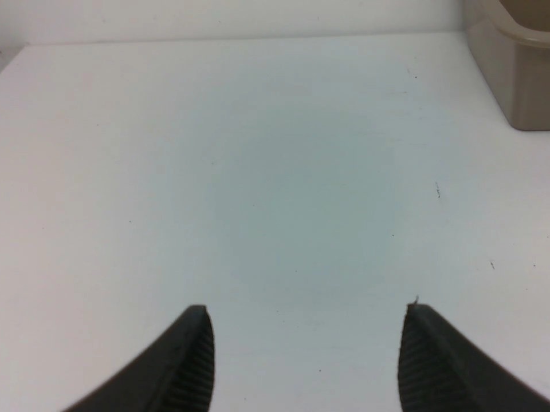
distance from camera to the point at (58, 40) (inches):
23.0
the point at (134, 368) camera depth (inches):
3.4
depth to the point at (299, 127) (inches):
17.0
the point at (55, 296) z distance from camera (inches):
12.2
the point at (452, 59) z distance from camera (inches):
20.0
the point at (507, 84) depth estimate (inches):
15.4
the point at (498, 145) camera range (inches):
15.7
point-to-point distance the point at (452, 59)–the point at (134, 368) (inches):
19.5
